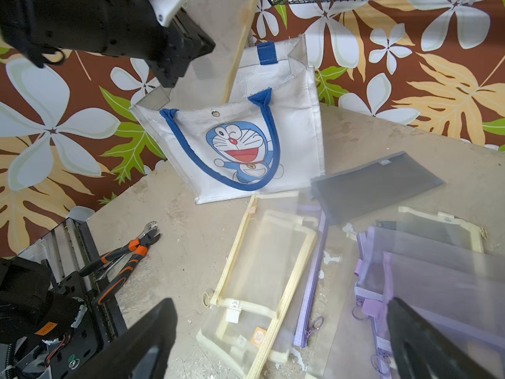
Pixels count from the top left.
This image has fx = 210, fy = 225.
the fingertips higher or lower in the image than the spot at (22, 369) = higher
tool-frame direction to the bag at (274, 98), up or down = up
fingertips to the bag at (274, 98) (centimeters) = 28
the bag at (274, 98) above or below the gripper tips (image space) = above
